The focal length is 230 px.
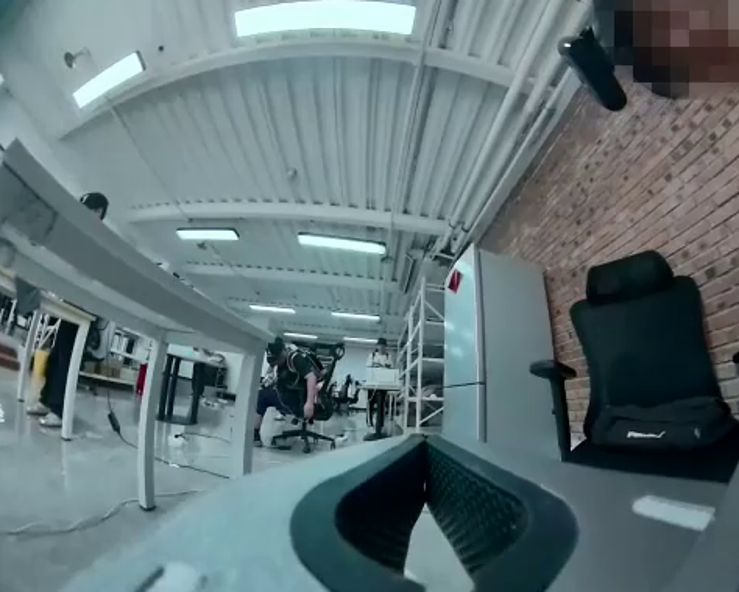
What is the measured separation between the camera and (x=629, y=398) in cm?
39.8

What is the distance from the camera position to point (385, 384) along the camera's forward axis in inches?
119.40

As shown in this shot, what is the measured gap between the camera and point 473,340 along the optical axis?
44.61 inches

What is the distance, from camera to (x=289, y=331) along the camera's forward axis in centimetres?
554.8

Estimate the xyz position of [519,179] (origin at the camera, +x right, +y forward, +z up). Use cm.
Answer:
(132.0, 179.1, 111.5)

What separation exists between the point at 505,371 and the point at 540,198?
1.377 meters

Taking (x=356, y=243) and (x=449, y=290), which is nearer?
(x=449, y=290)

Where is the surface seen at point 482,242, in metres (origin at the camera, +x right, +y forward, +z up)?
(1.326, 2.593, 0.675)

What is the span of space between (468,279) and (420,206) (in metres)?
1.894

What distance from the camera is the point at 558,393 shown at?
46.0cm

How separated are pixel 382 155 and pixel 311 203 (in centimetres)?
121.0

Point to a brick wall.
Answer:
(697,179)

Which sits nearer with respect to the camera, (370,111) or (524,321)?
(524,321)

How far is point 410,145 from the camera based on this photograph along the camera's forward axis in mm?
2168

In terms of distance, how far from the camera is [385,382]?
10.008 feet

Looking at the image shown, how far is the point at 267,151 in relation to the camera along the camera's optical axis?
2.422 meters

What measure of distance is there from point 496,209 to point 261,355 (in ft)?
8.174

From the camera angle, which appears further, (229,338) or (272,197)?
(272,197)
